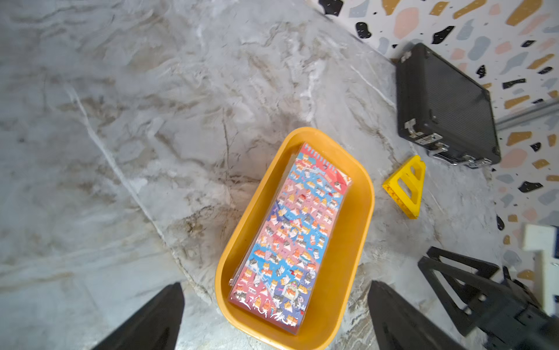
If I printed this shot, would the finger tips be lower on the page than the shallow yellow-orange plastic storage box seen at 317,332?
No.

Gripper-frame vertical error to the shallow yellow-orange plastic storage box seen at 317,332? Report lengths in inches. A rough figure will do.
In gripper coordinates, the vertical correction needed to align with the shallow yellow-orange plastic storage box seen at 317,332 is 7 in down.

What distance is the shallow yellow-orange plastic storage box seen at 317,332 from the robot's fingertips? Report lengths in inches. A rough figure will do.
The distance from the fingertips to the shallow yellow-orange plastic storage box seen at 317,332 is 7 in.

